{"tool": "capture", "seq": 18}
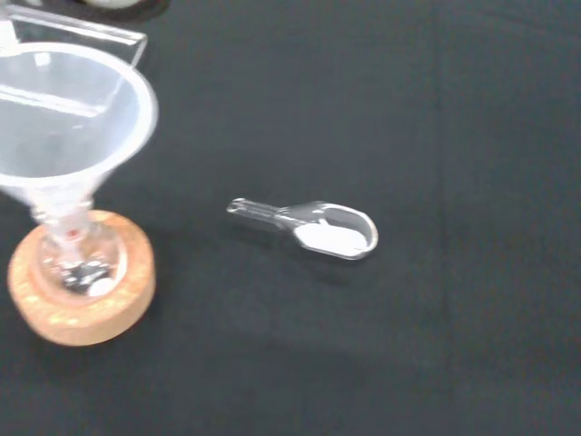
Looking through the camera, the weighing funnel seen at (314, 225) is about 394 mm away.
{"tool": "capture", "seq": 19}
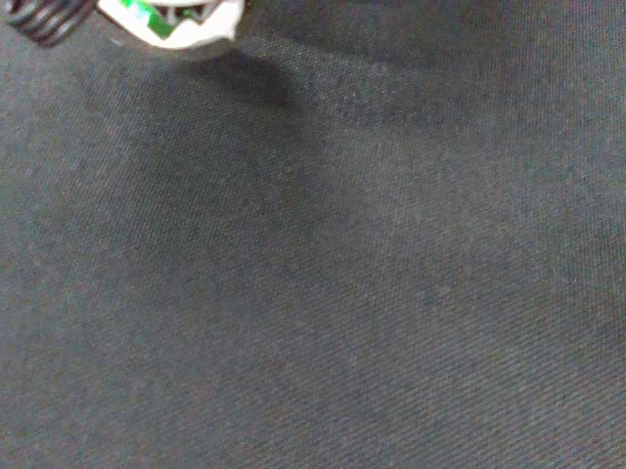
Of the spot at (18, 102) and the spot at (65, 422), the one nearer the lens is the spot at (65, 422).
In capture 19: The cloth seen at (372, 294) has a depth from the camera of 103 mm.
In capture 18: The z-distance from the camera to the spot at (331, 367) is 349 mm.
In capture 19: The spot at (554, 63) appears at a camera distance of 131 mm.
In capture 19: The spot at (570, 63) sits 131 mm from the camera.
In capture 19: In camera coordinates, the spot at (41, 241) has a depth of 104 mm.
